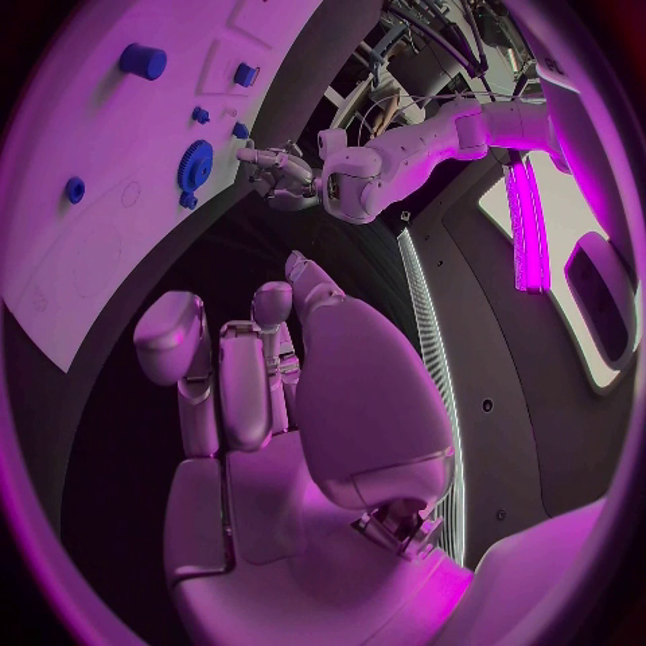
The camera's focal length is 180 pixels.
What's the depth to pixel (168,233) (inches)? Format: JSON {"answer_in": 8.4}
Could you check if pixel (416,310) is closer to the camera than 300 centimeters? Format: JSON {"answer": true}
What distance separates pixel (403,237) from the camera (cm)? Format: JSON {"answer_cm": 260.8}
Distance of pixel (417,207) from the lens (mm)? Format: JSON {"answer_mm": 2451}
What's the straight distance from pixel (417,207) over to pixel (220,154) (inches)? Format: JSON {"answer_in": 123.0}
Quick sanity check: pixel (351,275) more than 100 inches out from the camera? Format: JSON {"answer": false}
